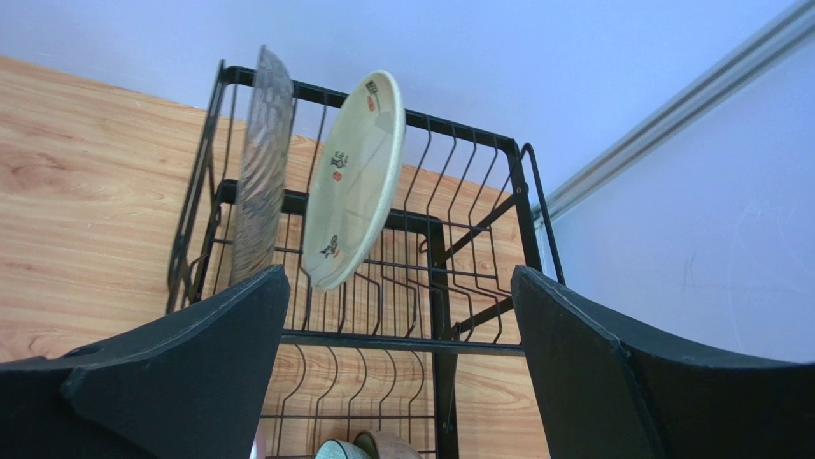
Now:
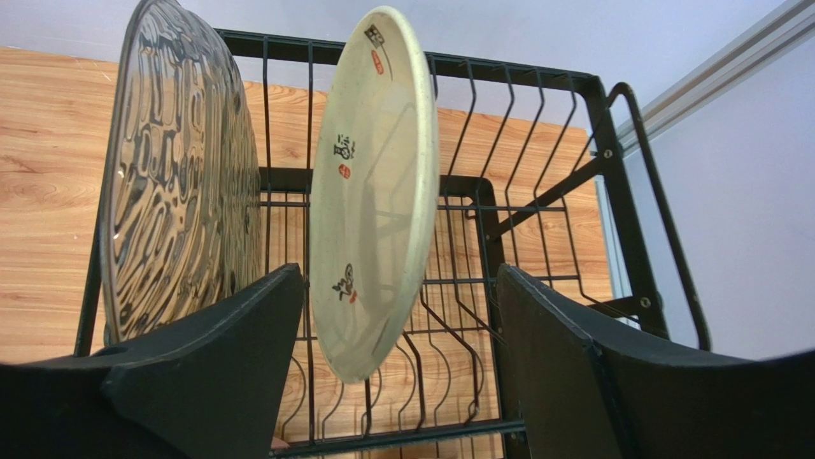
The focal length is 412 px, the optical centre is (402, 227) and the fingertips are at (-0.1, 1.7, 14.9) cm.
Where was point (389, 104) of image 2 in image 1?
[375, 132]
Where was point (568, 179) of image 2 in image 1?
[491, 214]
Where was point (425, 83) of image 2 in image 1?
[401, 119]
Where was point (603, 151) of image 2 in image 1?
[516, 188]
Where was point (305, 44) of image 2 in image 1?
[323, 91]
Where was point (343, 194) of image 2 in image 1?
[334, 192]
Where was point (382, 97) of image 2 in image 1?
[371, 127]
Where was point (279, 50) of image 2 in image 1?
[305, 93]
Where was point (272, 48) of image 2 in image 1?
[301, 91]
